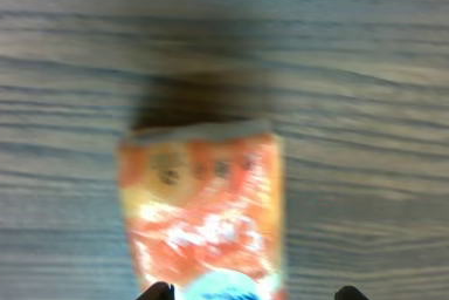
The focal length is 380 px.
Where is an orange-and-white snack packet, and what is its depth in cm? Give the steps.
Location: (200, 171)
Edge pixels: (129, 235), (282, 223)
Span in pixels = √((282 - 129)² + (235 - 223)²) = 153 px
Actual span ≈ 5.0 cm
Depth = focal length × actual span / span in pixels = 380 × 5.0 / 153 = 12.4 cm
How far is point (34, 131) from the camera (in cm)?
13.4
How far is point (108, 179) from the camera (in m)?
0.143
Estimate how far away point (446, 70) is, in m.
0.144
